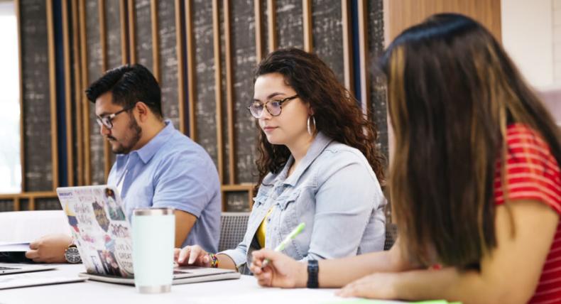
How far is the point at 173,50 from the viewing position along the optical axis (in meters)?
4.71

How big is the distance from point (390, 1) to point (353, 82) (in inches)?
29.7

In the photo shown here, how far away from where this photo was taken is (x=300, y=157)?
7.67 ft

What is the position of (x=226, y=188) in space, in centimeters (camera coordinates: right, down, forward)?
(-32, 22, 429)

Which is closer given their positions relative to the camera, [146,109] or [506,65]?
[506,65]

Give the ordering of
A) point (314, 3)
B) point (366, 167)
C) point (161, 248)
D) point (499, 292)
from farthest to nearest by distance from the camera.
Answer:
1. point (314, 3)
2. point (366, 167)
3. point (161, 248)
4. point (499, 292)

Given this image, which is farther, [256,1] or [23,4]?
[23,4]

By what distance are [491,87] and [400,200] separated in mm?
243

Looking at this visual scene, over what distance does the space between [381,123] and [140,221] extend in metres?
2.17

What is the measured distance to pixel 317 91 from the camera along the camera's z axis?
228 cm

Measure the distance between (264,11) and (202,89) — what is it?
700 millimetres

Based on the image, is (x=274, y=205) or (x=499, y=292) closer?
(x=499, y=292)

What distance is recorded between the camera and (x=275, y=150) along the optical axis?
8.16 feet

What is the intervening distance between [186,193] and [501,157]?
1.79 metres

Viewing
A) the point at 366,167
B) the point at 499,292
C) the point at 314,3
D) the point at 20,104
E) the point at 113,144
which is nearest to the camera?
the point at 499,292

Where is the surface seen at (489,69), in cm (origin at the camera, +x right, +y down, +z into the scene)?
(35, -14, 120)

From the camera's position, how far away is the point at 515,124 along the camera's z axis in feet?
4.00

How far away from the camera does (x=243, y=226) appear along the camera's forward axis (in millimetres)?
2650

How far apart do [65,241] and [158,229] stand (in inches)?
41.4

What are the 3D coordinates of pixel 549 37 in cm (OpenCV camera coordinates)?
(108, -46, 292)

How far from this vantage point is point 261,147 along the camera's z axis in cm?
253

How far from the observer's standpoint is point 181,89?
4.62 metres

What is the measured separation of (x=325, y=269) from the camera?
1.52 metres
